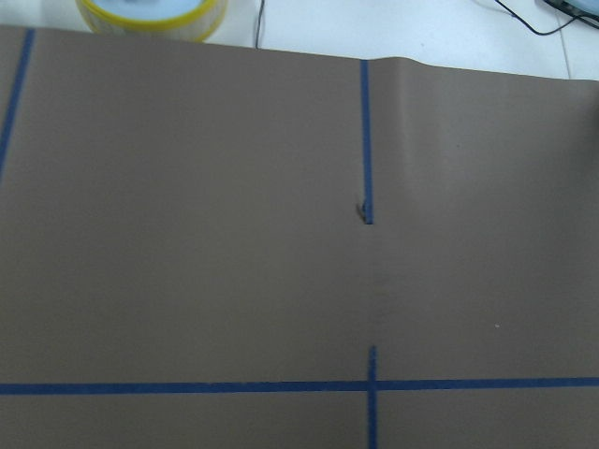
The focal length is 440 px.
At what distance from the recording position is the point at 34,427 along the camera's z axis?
40.9 centimetres

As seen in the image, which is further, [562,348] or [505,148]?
[505,148]

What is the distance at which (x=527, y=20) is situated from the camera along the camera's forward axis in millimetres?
686

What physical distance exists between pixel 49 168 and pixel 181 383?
0.906ft

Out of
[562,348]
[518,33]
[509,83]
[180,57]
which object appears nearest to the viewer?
[562,348]

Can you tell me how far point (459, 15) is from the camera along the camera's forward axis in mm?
674

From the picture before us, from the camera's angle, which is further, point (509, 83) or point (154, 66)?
point (509, 83)

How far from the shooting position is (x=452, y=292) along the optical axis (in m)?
0.498

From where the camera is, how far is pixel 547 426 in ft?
1.542

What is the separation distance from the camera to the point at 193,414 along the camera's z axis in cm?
42.9

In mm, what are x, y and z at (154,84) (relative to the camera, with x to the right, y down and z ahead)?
(-175, -172, 525)

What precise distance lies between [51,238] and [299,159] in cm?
28.7

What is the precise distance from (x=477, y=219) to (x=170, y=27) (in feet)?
1.446

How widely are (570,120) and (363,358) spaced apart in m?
0.434

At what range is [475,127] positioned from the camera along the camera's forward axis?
0.569 meters

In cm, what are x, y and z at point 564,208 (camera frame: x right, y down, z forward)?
(33.6, -2.4, 55.0)

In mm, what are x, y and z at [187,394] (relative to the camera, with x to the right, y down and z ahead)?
(-112, 167, 434)

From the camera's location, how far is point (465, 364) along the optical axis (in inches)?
18.76

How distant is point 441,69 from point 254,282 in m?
0.382

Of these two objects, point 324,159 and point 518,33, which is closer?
point 324,159

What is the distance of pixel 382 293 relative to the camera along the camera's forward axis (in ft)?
1.598

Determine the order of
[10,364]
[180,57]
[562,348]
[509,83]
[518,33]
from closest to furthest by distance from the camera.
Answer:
[10,364] → [562,348] → [180,57] → [509,83] → [518,33]

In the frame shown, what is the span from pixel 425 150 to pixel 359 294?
206mm
